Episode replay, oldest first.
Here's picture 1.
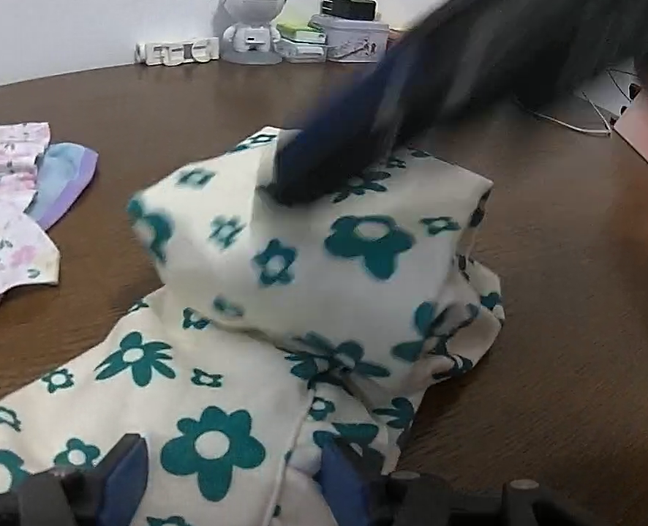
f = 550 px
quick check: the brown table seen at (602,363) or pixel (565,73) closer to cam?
Pixel (565,73).

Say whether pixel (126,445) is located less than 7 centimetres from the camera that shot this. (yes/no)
No.

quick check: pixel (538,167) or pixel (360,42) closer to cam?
Pixel (538,167).

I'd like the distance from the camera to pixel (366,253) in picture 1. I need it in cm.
17.1 centimetres.

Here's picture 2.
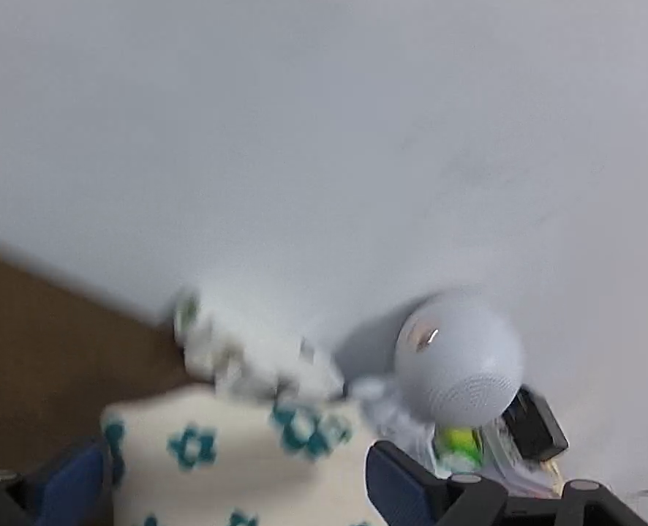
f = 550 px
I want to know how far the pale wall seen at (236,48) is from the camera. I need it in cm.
23.5 centimetres.

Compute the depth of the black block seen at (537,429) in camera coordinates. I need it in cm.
41.7 centimetres.

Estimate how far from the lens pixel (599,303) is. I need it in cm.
41.3 centimetres.

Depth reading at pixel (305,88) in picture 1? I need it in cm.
61.6 centimetres.

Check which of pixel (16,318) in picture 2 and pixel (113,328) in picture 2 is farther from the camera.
Pixel (113,328) in picture 2.

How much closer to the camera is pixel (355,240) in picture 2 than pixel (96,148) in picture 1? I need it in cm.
9.5 centimetres.

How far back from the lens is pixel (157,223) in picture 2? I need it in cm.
27.7 centimetres.

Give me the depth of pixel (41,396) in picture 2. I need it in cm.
20.5 centimetres.

